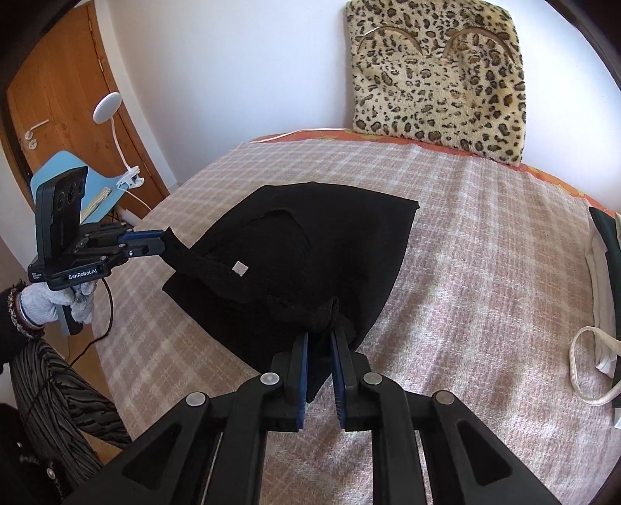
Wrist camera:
Distance of point column 165, row 195 from the lens?
About 1474 millimeters.
Point column 479, row 164 — depth?
About 296 millimeters.
Along the viewing direction, how far away is point column 304, row 224?
About 246 millimeters.
Need the closer of point column 431, row 180 and point column 395, row 121 to the camera.
Point column 431, row 180.
Point column 333, row 217 is less than 500 millimeters from camera, true? (yes/no)
Yes.
Less than 400 millimeters from the camera: is that where point column 379, row 248 is? (yes/no)
Yes.
